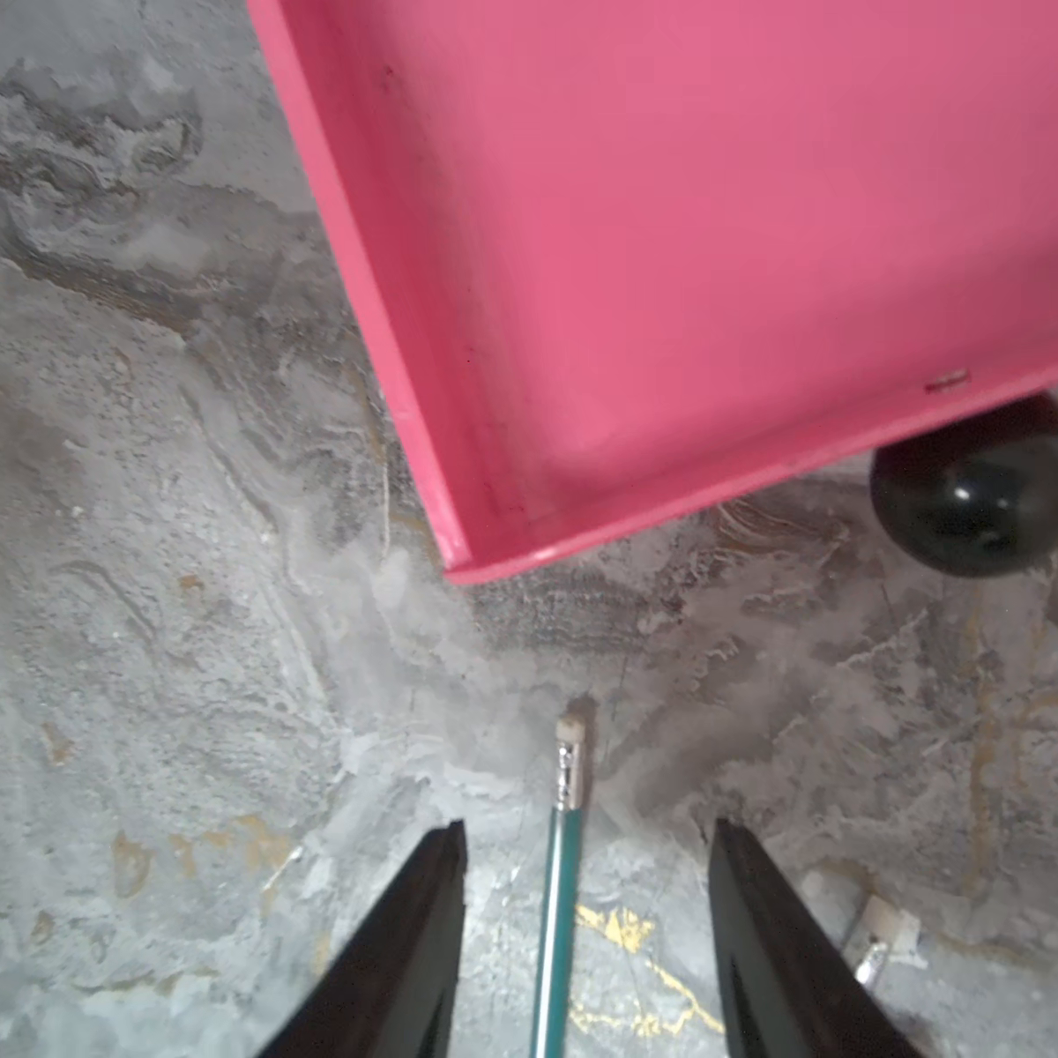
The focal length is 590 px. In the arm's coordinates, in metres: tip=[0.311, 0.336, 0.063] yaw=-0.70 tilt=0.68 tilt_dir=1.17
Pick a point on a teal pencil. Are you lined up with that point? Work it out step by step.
Teal pencil: at (569, 729)
Going straight down, the gripper lands at: (643, 786)
Error right in the image ≈ -0.017 m
Error up in the image ≈ 0.012 m
Image right, in the arm's axes = (cos(yaw), sin(yaw)) = (cos(-0.70), sin(-0.70)) = (0.765, -0.644)
Image up, in the arm's axes = (-sin(yaw), cos(yaw)) = (0.644, 0.765)
Move = error right × image right + error up × image up = -0.017 × (0.765, -0.644) + 0.012 × (0.644, 0.765) = (-0.005, 0.020) m
Target = tip + move = (0.311, 0.336) + (-0.005, 0.020) = (0.306, 0.356) m
Length of the move = √((-0.005)² + 0.020²) = 0.021 m
Lined up (within 0.02 m)? 0.021 ≥ 0.02, so no
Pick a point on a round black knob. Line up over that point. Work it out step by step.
Round black knob: at (981, 490)
Going straight down, the gripper lands at: (643, 786)
Error right in the image ≈ 0.061 m
Error up in the image ≈ 0.054 m
Image right, in the arm's axes = (cos(yaw), sin(yaw)) = (cos(-0.70), sin(-0.70)) = (0.765, -0.644)
Image up, in the arm's axes = (-sin(yaw), cos(yaw)) = (0.644, 0.765)
Move = error right × image right + error up × image up = 0.061 × (0.765, -0.644) + 0.054 × (0.644, 0.765) = (0.081, 0.002) m
Target = tip + move = (0.311, 0.336) + (0.081, 0.002) = (0.392, 0.338) m
Length of the move = √(0.081² + 0.002²) = 0.081 m
Lined up already (within 0.02 m)? 0.081 ≥ 0.02, so no
